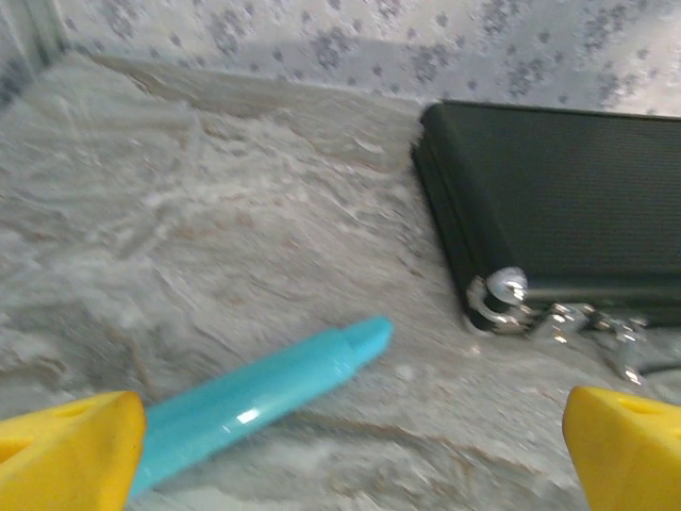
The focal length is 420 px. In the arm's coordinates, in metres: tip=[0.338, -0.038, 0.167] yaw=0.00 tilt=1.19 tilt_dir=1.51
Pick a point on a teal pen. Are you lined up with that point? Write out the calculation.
Teal pen: at (256, 399)
Where the gripper would land, going straight down: below the picture
Error right in the picture ≈ -0.031 m
Error up in the picture ≈ 0.051 m
Picture right, in the arm's axes = (cos(yaw), sin(yaw)) = (cos(0.00), sin(0.00)) = (1.000, 0.000)
Picture up, in the arm's axes = (-sin(yaw), cos(yaw)) = (0.000, 1.000)
Move = error right · picture right + error up · picture up = -0.031 · (1.000, 0.000) + 0.051 · (0.000, 1.000) = (-0.031, 0.051) m
New position = tip + move = (0.338, -0.038) + (-0.031, 0.051) = (0.307, 0.013) m
Length of the move = √((-0.031)² + 0.051²) = 0.060 m
Lined up (within 0.02 m)? 0.060 ≥ 0.02, so no
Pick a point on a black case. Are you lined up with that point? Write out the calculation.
Black case: at (564, 203)
Where the gripper would land, going straight down: below the picture
Error right in the picture ≈ 0.163 m
Error up in the picture ≈ 0.187 m
Picture right, in the arm's axes = (cos(yaw), sin(yaw)) = (cos(0.00), sin(0.00)) = (1.000, 0.000)
Picture up, in the arm's axes = (-sin(yaw), cos(yaw)) = (0.000, 1.000)
Move = error right · picture right + error up · picture up = 0.163 · (1.000, 0.000) + 0.187 · (0.000, 1.000) = (0.163, 0.187) m
New position = tip + move = (0.338, -0.038) + (0.163, 0.187) = (0.501, 0.149) m
Length of the move = √(0.163² + 0.187²) = 0.248 m
Lined up (within 0.02 m)? 0.248 ≥ 0.02, so no
